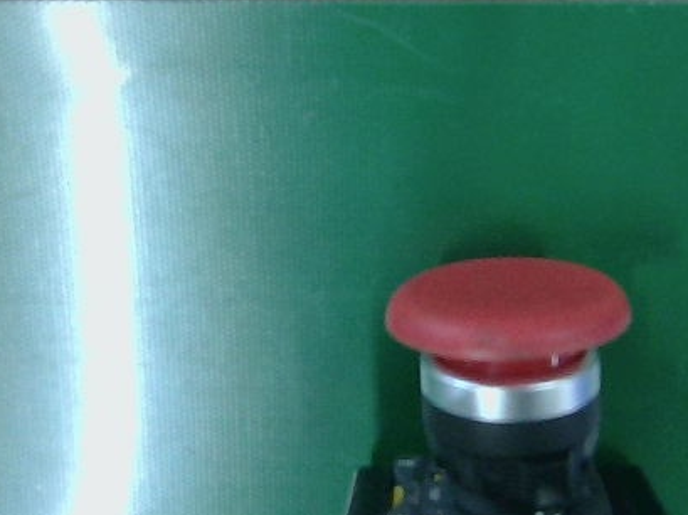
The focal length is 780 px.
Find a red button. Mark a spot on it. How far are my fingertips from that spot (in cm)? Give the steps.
Where the fingertips would meet: at (498, 512), depth ≈ 16.0 cm
Red button: at (480, 310), depth ≈ 12.8 cm
Ahead = object depth - fingertip depth = 12.8 - 16.0 = -3.2 cm
Right of the fingertips ≈ -0.5 cm
Down from the fingertips ≈ -4.5 cm
Straight-line distance = √(ahead² + right² + down²) = √((-3.2)² + (-0.5)² + (-4.5)²) = 5.5 cm
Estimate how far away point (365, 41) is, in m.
0.14
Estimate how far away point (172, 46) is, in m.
0.14
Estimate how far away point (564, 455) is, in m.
0.13
